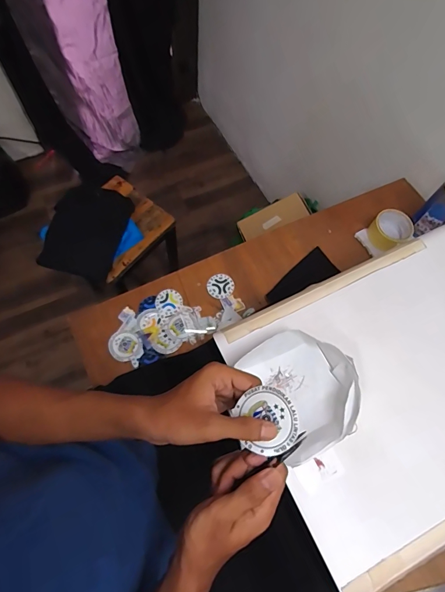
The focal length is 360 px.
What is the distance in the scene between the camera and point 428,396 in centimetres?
56.5

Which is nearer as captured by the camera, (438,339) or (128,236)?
(438,339)

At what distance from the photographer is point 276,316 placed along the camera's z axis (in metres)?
0.60

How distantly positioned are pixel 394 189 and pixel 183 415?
844 mm

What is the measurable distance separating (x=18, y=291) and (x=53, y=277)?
170 millimetres

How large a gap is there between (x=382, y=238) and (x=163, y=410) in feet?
2.30

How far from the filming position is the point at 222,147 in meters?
2.06

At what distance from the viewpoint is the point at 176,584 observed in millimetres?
335

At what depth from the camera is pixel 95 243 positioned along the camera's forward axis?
3.615ft

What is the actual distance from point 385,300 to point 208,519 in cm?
45.5

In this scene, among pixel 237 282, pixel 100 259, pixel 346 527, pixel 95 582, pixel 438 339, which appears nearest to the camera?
pixel 95 582

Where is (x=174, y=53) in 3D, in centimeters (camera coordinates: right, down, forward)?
(-25.6, -129.6, 189.0)

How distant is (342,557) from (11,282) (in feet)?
5.39

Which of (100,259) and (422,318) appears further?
(100,259)

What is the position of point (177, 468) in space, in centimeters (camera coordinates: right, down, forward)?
(-6.8, 25.8, 54.7)

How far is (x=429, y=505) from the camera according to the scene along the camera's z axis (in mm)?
507

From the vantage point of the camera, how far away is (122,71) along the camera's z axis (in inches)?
67.91

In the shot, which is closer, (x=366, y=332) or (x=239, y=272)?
(x=366, y=332)

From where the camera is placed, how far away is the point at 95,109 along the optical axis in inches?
70.36

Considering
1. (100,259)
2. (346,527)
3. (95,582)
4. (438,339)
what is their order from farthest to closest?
(100,259), (438,339), (346,527), (95,582)

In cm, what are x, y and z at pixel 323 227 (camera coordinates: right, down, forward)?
(24.3, -16.7, 86.7)

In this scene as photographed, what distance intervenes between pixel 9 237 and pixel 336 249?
1537mm

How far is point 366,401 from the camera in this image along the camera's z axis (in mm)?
562
